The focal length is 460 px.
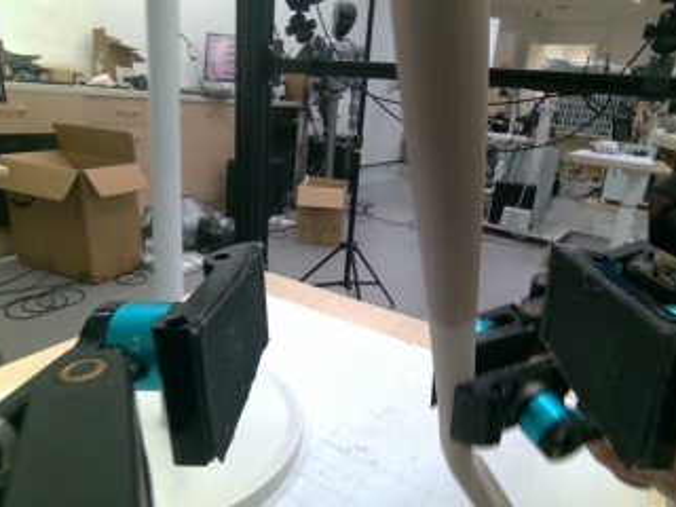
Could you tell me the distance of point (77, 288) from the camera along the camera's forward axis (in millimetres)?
2088

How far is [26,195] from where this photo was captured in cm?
211.1

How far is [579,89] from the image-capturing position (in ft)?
2.73

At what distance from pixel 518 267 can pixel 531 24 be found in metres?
2.44

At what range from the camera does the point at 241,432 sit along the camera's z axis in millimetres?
369

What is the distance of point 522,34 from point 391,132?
185.4cm

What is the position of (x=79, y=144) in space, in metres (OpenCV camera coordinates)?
(-1.248, -0.527, 2.272)

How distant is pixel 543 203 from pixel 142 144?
2746 millimetres

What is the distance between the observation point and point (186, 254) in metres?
2.42

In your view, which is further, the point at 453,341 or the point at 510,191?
the point at 510,191

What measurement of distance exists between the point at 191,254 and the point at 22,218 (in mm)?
755

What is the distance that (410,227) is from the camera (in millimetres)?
3390

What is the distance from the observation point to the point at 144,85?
2925mm

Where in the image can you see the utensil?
(442,159)

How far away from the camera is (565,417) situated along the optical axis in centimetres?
12.8

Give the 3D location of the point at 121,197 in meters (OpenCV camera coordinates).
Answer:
(-0.982, -0.255, 2.133)

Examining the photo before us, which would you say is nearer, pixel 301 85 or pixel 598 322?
pixel 598 322

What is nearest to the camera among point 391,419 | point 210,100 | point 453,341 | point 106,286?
point 453,341
